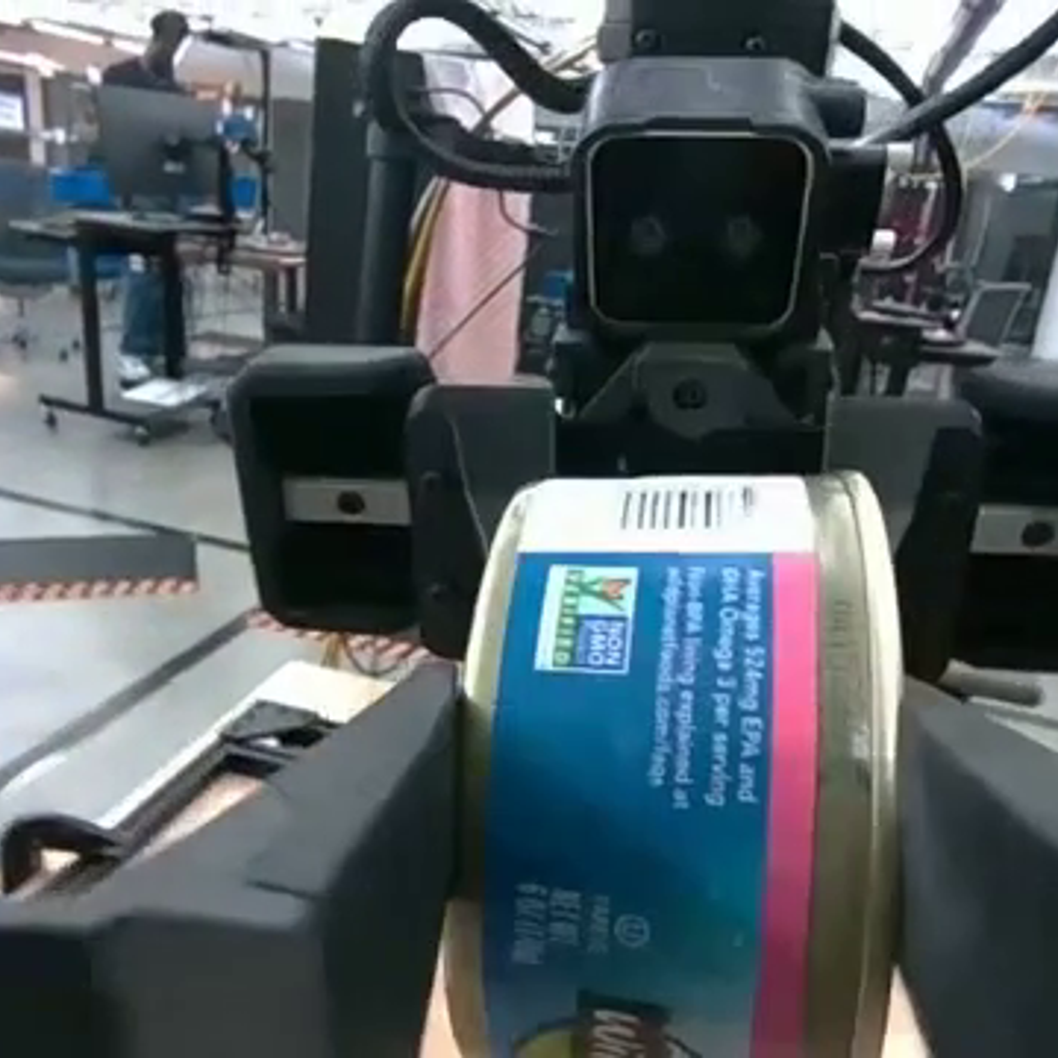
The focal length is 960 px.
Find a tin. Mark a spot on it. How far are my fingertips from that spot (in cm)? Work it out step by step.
Where the fingertips would meet: at (658, 704), depth ≈ 11.0 cm
Tin: at (674, 906), depth ≈ 9.3 cm
Forward = object depth − fingertip depth = 9.3 − 11.0 = -1.7 cm
Right of the fingertips ≈ 0.0 cm
Down from the fingertips ≈ 1.7 cm
Straight-line distance = √(forward² + right² + down²) = √((-1.7)² + 0.0² + 1.7²) = 2.4 cm
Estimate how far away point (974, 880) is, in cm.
7.9
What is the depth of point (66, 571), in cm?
299.6
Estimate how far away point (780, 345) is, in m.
0.201
